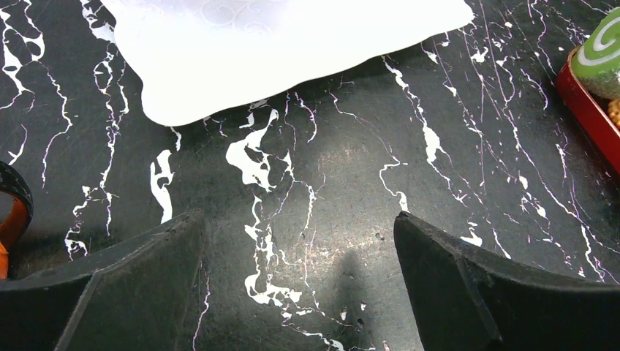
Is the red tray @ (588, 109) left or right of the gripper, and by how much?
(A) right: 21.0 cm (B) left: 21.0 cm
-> A
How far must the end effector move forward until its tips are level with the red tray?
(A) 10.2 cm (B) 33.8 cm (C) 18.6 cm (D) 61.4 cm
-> A
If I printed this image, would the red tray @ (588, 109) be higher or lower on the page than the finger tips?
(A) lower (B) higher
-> B
